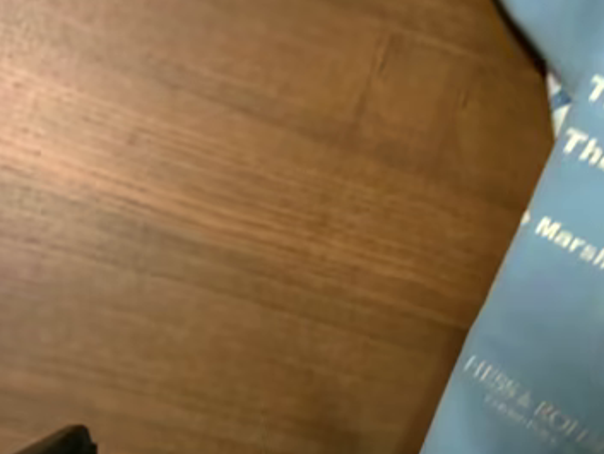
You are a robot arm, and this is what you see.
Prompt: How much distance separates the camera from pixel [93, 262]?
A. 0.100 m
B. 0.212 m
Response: B. 0.212 m

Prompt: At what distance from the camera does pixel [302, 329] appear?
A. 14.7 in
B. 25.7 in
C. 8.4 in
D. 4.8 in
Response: C. 8.4 in

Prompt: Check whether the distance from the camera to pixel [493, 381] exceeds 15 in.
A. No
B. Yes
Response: A. No

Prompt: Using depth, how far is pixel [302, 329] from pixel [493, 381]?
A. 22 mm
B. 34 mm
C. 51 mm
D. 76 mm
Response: D. 76 mm

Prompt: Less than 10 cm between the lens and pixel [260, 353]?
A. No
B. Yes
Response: A. No

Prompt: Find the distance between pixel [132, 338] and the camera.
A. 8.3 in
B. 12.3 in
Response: A. 8.3 in

